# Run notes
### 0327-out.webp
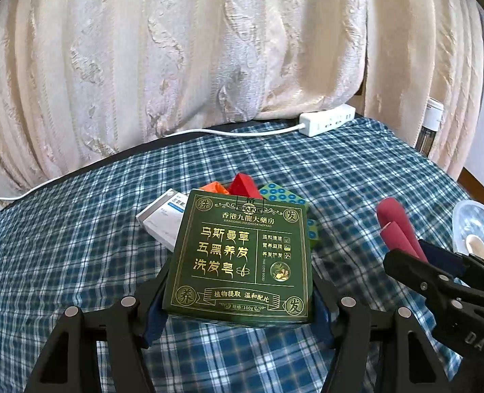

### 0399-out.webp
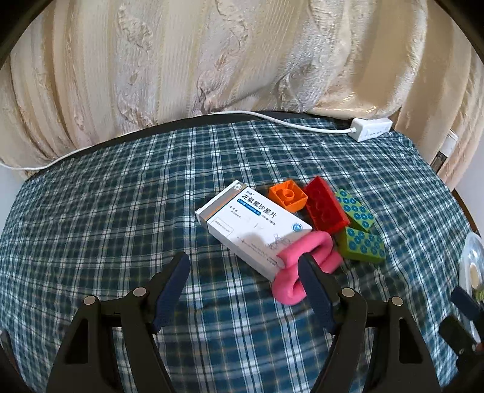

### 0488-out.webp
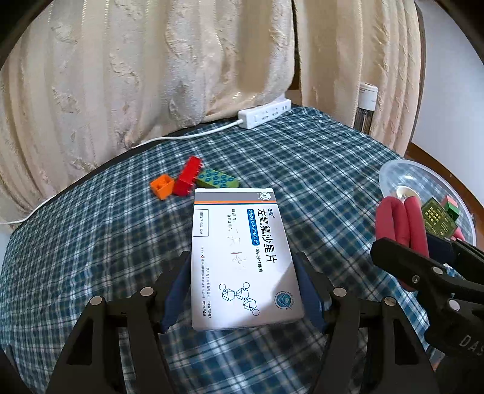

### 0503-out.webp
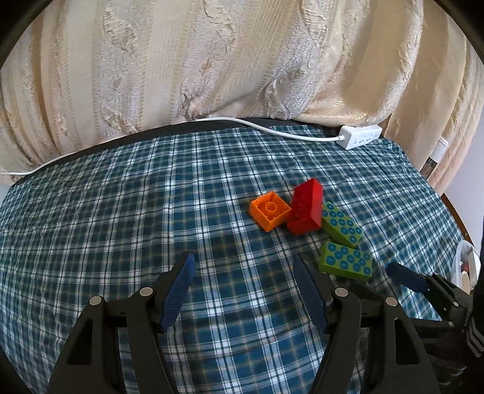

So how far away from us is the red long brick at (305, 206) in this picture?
The red long brick at (305, 206) sits about 18.4 centimetres away.
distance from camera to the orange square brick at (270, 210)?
Depth: 19.8 centimetres.
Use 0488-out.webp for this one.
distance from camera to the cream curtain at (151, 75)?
It's about 30.6 centimetres away.
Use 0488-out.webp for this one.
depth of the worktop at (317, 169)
Maybe 28.3 centimetres.
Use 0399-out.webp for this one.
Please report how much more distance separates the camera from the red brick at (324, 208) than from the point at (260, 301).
Just about 3.5 centimetres.
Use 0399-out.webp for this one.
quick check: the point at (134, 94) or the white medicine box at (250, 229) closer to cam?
Pretty sure it's the white medicine box at (250, 229).
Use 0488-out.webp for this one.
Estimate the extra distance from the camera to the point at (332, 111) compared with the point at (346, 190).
That's about 29.1 centimetres.
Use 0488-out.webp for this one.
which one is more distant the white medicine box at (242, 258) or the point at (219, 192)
The point at (219, 192).
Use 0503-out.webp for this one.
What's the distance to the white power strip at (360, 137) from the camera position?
Approximately 32.5 centimetres.
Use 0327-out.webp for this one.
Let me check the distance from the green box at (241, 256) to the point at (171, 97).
Close to 39.3 centimetres.
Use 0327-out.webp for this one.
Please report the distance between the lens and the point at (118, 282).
Estimated at 18.2 centimetres.
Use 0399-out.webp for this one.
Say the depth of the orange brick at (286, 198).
I'd estimate 19.6 centimetres.
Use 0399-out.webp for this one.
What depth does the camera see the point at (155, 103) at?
30.7 centimetres or so.
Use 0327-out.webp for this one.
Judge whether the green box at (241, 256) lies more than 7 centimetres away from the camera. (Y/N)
Y
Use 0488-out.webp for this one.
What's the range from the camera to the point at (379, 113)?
It's roughly 64.9 centimetres from the lens.
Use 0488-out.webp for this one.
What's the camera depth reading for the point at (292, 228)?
That's 21.2 centimetres.
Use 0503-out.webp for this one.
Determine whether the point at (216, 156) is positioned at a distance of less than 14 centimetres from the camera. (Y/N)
N
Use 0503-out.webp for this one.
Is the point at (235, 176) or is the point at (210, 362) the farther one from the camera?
Looks like the point at (235, 176).
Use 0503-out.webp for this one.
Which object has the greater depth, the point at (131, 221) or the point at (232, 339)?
The point at (131, 221), I'd say.
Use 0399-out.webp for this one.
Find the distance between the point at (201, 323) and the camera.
Depth: 13.2 centimetres.
